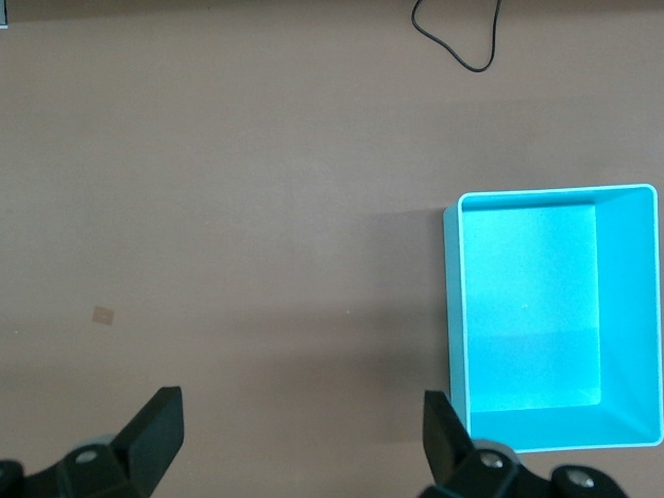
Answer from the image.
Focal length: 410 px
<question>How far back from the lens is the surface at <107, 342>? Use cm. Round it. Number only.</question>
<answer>59</answer>
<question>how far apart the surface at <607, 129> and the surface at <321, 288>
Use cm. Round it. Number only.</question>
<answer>47</answer>
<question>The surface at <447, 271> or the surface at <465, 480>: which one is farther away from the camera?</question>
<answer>surface at <447, 271></answer>
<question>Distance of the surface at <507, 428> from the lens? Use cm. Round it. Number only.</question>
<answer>54</answer>
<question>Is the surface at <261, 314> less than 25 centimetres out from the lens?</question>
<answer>no</answer>
